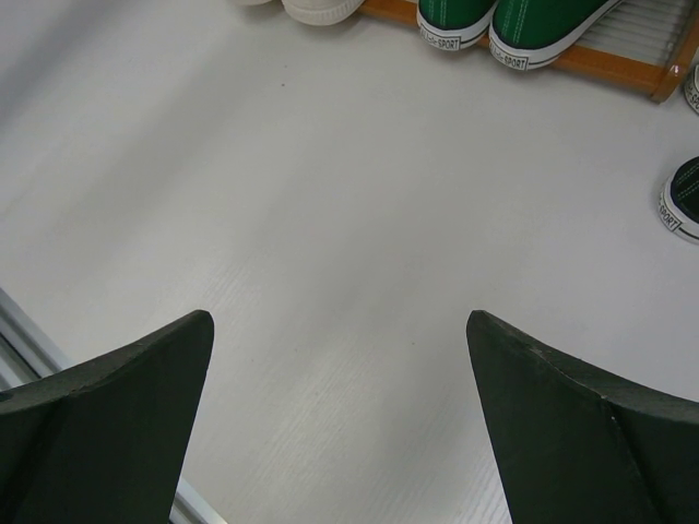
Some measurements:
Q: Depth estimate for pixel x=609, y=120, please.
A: 35.9 cm
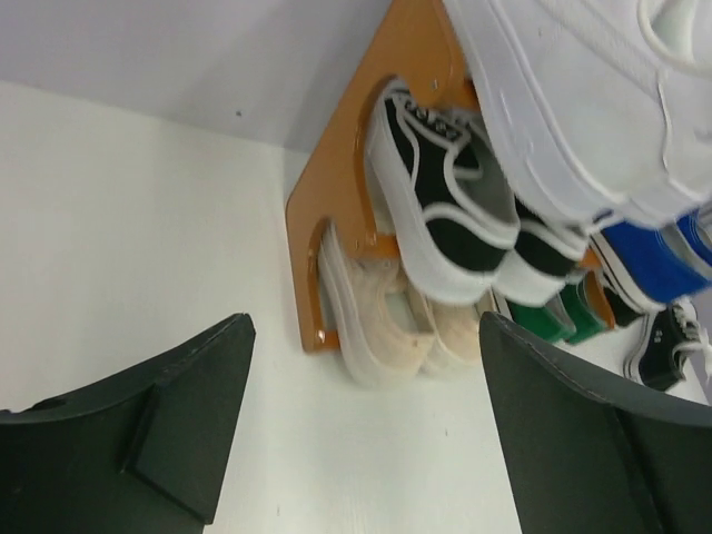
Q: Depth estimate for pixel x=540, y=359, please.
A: 9.8 cm
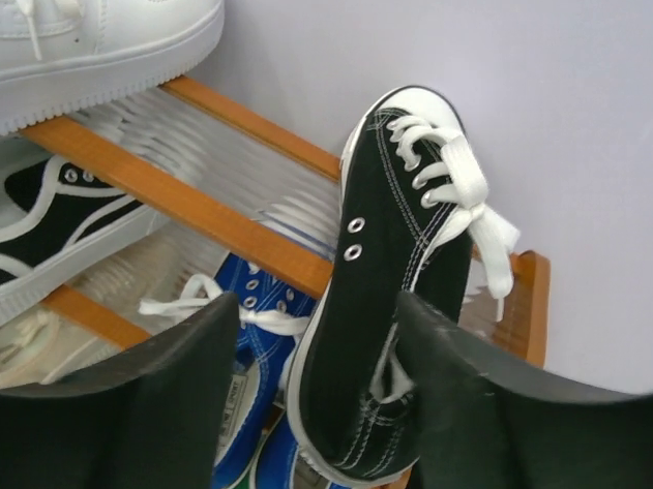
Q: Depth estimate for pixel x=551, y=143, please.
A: 27.2 cm
